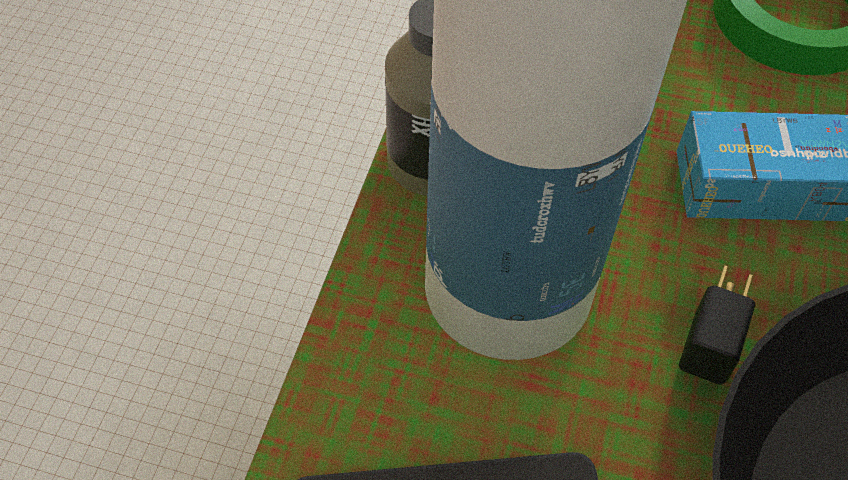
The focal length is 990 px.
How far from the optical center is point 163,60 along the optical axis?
1781 mm

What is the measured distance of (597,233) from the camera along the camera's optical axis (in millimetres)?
415

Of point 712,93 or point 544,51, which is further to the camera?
point 712,93

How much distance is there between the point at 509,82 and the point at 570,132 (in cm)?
3.1

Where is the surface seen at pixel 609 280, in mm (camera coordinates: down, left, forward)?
(21, -98, 519)

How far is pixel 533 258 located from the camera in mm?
414

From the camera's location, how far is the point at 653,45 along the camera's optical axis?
32.5 centimetres

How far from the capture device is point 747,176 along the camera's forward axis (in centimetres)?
51.3

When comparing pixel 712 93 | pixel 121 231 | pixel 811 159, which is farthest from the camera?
pixel 121 231

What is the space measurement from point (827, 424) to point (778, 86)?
0.22 metres

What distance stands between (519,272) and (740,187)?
0.532 ft

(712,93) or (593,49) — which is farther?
(712,93)

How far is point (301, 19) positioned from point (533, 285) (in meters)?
1.50

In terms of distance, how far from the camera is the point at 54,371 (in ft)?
4.71

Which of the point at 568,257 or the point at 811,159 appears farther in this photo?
the point at 811,159

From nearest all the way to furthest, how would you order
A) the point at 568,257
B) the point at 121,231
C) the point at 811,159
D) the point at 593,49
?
the point at 593,49 → the point at 568,257 → the point at 811,159 → the point at 121,231

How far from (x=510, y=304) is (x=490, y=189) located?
82 mm

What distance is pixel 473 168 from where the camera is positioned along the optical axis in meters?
0.38

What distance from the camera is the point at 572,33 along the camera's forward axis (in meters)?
0.31

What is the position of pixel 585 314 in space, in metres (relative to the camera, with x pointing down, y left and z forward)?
(0.037, -0.081, 0.492)

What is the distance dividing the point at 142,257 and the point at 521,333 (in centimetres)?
118.3

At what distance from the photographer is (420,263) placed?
523 millimetres

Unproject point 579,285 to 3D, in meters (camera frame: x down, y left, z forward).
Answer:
(0.021, -0.071, 0.447)
